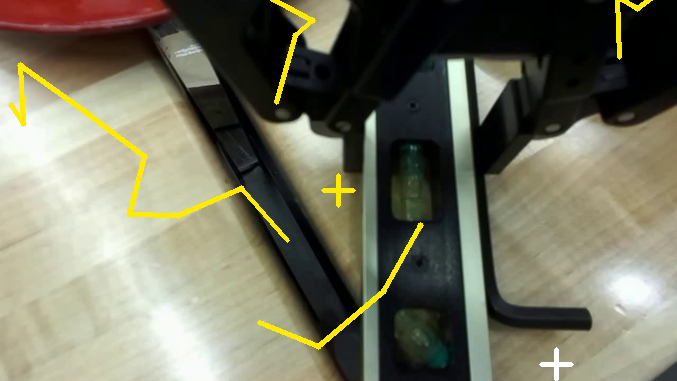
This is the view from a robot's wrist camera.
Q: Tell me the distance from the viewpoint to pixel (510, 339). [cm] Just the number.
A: 13.3
